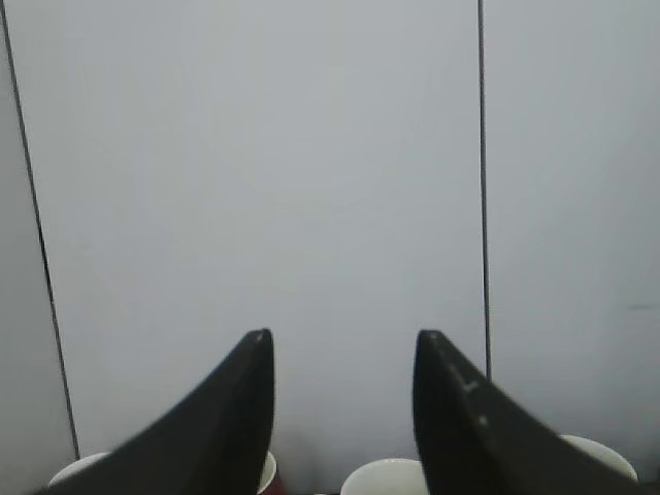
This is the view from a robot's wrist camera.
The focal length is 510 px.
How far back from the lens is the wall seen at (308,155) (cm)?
Measured from the camera, the wall seen at (308,155) is 44 centimeters away.

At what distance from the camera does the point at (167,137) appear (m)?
The z-distance from the camera to the point at (167,137) is 0.44 meters.

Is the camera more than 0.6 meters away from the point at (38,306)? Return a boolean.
false

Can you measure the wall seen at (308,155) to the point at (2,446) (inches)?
Measured point to point, the wall seen at (308,155) and the point at (2,446) are 14 inches apart.

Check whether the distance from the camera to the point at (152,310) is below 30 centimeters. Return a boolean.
false

